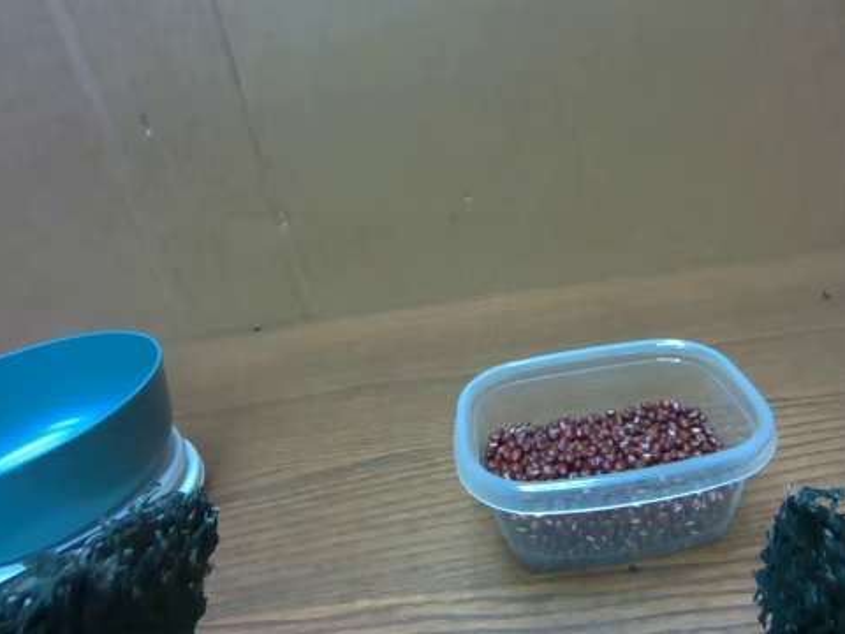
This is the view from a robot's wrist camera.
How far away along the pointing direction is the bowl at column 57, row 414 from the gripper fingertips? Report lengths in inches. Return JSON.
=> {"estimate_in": 10.2}
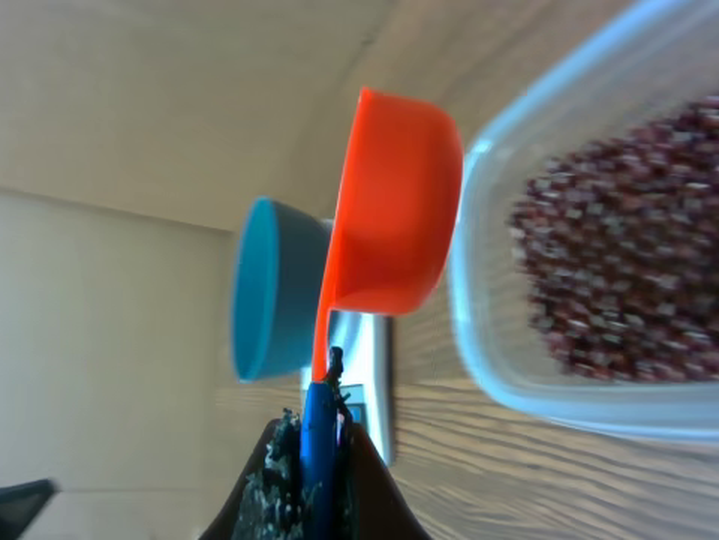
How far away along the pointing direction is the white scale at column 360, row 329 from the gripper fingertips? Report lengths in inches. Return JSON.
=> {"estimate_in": 10.9}
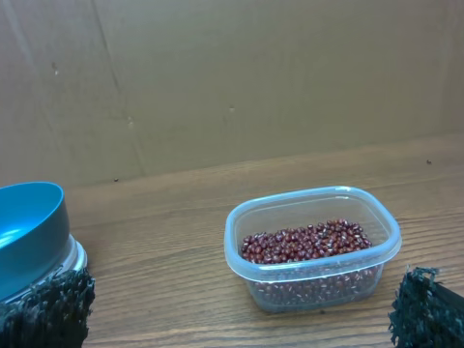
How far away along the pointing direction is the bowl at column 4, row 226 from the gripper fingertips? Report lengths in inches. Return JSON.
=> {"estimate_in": 10.2}
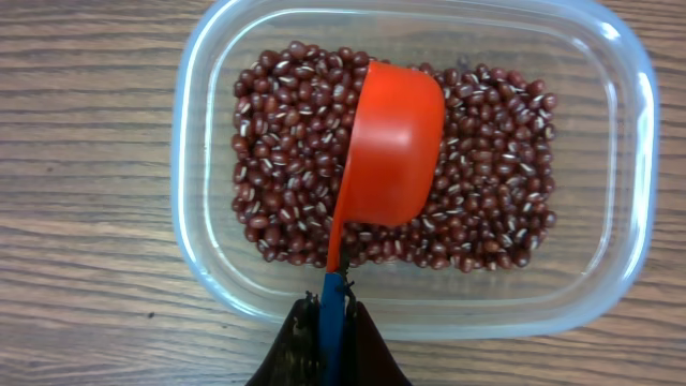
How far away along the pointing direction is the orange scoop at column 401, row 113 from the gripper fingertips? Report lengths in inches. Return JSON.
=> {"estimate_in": 1.7}
